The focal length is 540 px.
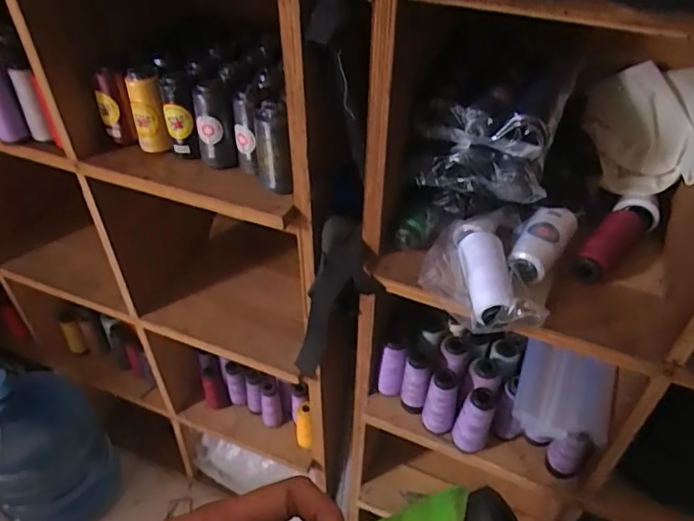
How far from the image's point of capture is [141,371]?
120.9cm

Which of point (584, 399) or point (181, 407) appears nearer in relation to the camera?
point (584, 399)

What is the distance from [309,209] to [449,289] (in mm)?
202

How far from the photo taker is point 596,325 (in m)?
0.591

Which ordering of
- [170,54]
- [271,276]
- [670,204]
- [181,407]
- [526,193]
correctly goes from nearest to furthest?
1. [526,193]
2. [670,204]
3. [170,54]
4. [271,276]
5. [181,407]

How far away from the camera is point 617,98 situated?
66.4 cm

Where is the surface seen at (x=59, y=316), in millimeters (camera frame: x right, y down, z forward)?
(-617, 119, 1155)

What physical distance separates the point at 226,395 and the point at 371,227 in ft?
2.214

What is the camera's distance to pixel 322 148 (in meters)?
0.612

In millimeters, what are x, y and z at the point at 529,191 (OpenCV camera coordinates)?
(193, -73, 566)

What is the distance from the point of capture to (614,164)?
0.697 m

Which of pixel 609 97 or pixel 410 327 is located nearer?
pixel 609 97

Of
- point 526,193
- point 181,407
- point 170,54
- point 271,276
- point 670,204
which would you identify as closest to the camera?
point 526,193

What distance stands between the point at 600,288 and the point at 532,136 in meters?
0.204

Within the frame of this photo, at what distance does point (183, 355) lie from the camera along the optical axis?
1100 mm

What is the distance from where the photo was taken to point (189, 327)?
960 mm

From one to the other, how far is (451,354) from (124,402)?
82.0cm

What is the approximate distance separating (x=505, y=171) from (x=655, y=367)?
0.831 ft

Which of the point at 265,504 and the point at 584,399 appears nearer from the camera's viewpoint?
the point at 265,504

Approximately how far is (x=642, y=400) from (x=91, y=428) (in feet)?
3.742

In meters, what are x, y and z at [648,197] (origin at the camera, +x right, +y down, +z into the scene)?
(0.370, -0.077, 0.659)

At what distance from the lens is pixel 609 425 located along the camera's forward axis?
66.7 centimetres

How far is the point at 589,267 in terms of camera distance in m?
0.618
